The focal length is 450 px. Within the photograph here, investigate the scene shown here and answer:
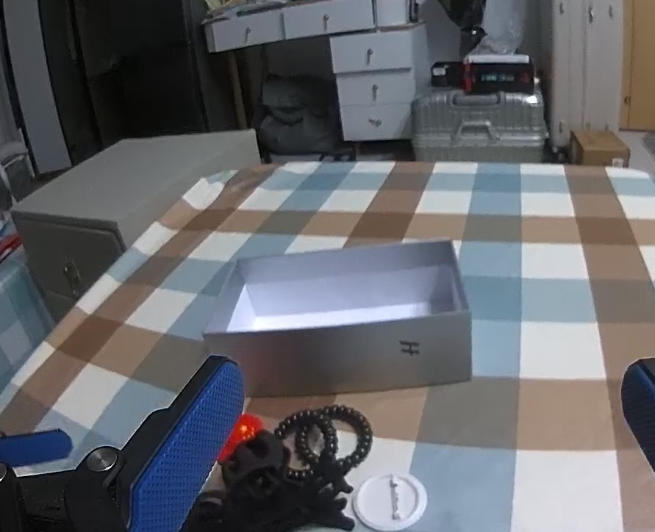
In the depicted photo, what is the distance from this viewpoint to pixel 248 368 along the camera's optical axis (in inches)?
12.45

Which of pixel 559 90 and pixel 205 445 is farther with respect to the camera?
pixel 559 90

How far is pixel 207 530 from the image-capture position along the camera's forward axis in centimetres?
23.4

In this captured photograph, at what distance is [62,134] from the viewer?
8.510ft

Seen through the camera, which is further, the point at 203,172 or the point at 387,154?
the point at 387,154

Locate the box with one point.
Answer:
(348, 320)

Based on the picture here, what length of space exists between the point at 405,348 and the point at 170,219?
1.493 ft

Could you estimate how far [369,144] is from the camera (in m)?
1.959

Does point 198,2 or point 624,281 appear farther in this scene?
point 198,2

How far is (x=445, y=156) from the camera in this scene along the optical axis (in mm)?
1546

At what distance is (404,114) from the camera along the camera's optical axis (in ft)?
5.822

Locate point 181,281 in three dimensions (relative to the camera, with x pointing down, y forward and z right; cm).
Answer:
(1.9, 49.6, -16.6)

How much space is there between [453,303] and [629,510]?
0.204 m

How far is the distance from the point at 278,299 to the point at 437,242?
146mm

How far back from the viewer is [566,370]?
0.287m

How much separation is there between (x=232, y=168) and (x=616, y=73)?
144.7 centimetres

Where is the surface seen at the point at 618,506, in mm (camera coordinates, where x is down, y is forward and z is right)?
(143, 191, 153)

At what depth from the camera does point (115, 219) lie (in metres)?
0.571

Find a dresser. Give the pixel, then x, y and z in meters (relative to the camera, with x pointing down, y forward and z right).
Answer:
(348, 42), at (-0.894, 1.671, 0.052)
